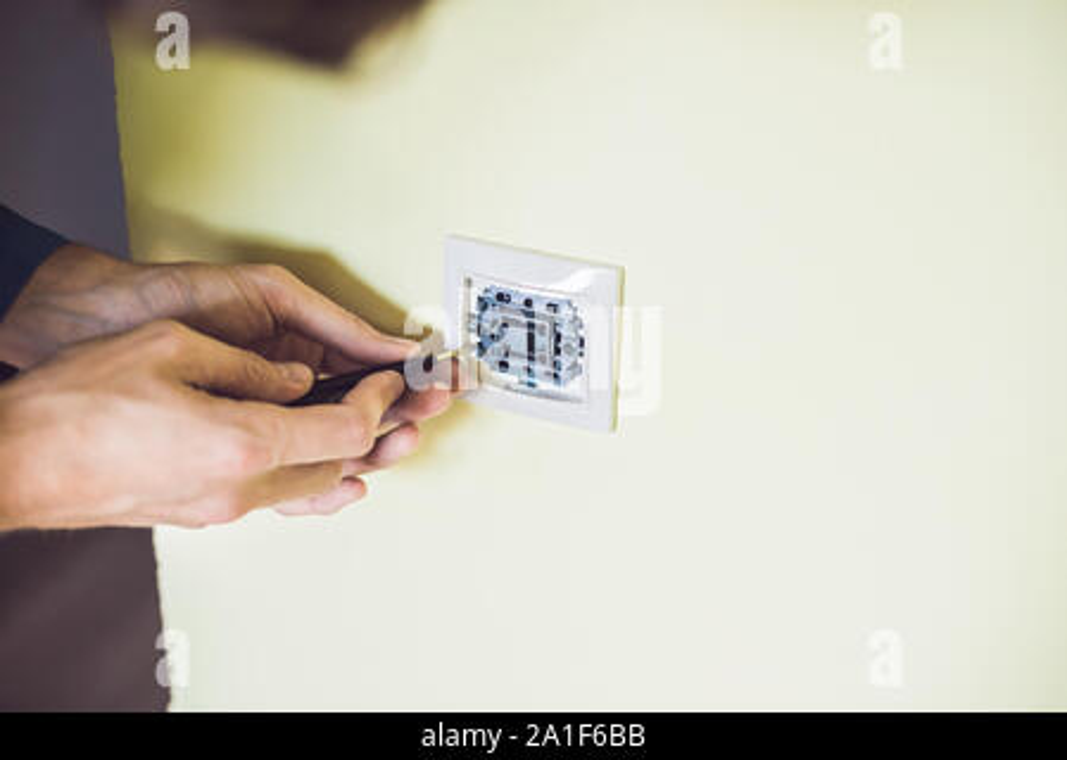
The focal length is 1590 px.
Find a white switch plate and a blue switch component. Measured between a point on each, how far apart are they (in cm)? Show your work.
White switch plate: pixel (540, 331), depth ≈ 78.8 cm
Blue switch component: pixel (528, 338), depth ≈ 79.5 cm
Difference across the image ≈ 0.7 cm
Depth difference = 79.5 − 78.8 = 0.7 cm
Distance = √(difference across the image² + depth difference²) = √(0.7² + 0.7²) = 1.0 cm
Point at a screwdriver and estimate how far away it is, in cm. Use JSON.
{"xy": [352, 378], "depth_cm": 80.2}
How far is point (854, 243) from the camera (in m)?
0.706
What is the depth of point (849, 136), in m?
0.692
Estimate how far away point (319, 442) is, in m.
0.751
